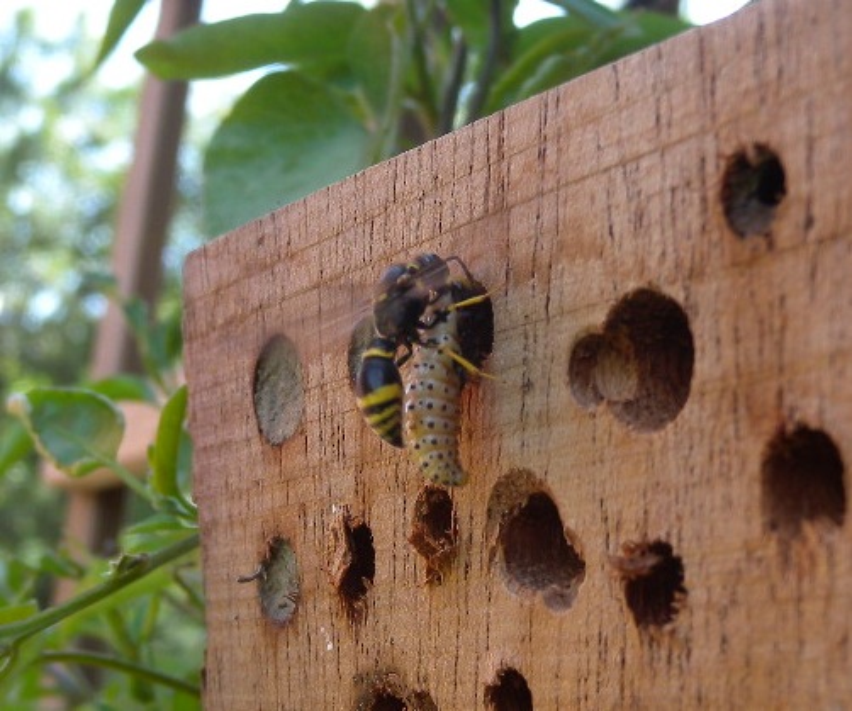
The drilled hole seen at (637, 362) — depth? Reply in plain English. Looks like 0.159 meters.
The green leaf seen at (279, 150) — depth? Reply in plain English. Looks like 0.220 meters.
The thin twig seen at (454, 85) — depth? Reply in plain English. Looks like 0.226 meters.
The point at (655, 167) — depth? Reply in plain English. Looks like 0.154 meters.
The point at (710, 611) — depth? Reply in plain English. Looks like 0.148 meters.
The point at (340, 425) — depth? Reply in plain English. Looks like 0.180 meters.
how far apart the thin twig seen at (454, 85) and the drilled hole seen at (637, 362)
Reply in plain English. The distance is about 0.074 meters.
